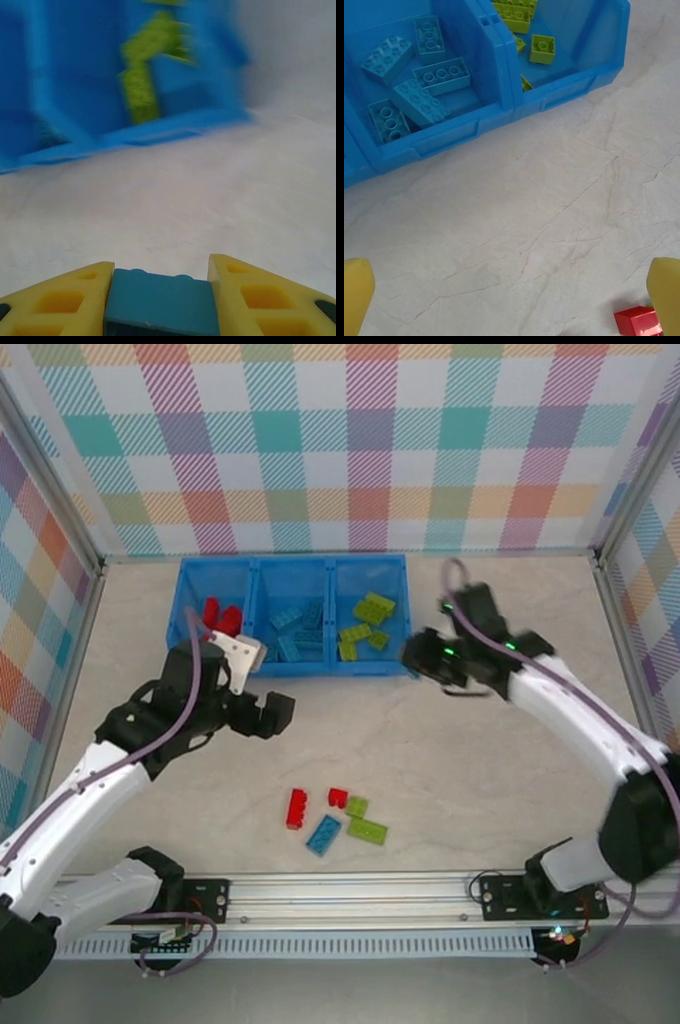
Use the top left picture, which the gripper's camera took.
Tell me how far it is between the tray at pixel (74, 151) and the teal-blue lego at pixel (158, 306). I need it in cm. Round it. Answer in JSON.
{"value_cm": 24}
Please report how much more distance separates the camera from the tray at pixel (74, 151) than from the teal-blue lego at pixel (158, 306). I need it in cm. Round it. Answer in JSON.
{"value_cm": 22}
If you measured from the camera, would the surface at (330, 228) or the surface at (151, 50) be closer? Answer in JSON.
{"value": "surface at (330, 228)"}
